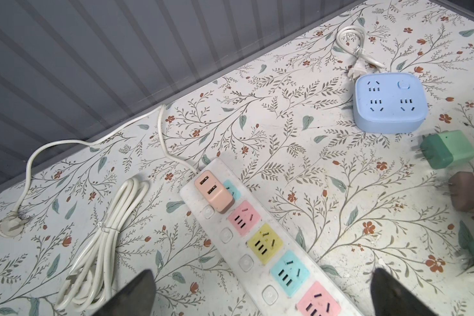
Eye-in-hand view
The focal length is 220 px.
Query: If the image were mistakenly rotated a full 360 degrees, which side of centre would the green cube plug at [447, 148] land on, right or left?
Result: Right
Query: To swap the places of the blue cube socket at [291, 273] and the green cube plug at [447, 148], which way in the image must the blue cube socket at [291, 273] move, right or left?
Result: Right
